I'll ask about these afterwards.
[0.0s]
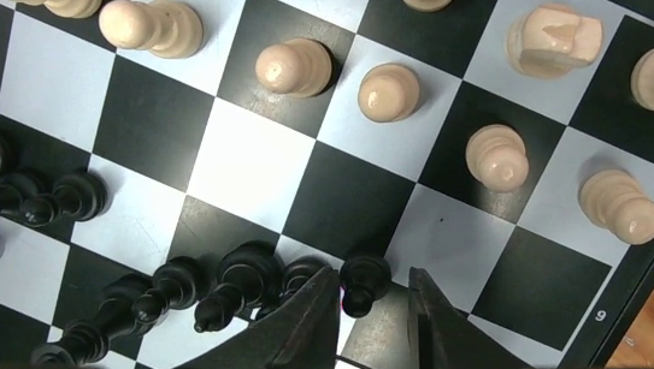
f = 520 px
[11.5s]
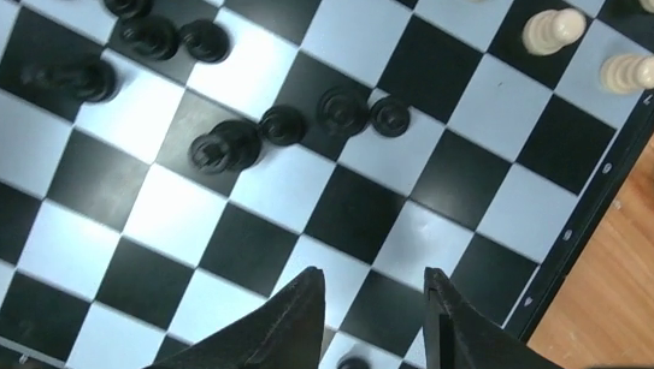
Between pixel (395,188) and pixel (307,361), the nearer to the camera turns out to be pixel (307,361).
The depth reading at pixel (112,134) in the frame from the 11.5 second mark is 209 mm.
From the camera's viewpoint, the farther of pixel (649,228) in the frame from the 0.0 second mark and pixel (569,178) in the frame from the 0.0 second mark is pixel (569,178) in the frame from the 0.0 second mark.
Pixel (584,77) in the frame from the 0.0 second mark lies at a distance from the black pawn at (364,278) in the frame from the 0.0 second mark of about 82 mm.
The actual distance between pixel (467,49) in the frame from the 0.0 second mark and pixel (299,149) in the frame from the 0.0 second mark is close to 55 mm.
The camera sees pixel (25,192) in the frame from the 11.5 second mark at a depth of 215 mm.
